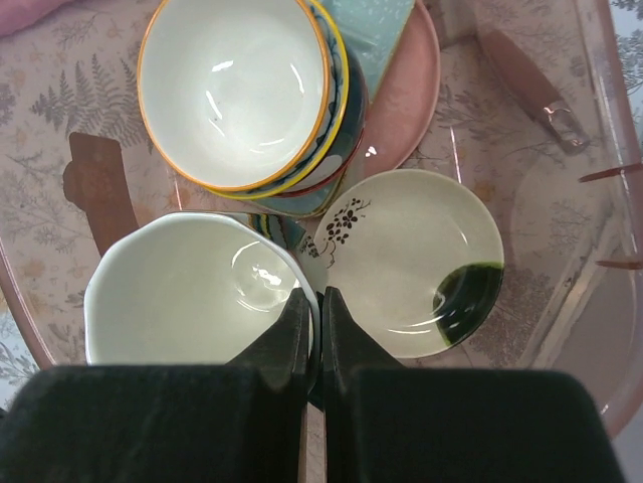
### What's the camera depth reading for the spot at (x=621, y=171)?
~17.4 cm

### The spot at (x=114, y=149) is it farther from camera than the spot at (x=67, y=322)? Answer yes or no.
no

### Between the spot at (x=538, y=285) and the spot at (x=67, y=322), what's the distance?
~44.3 cm

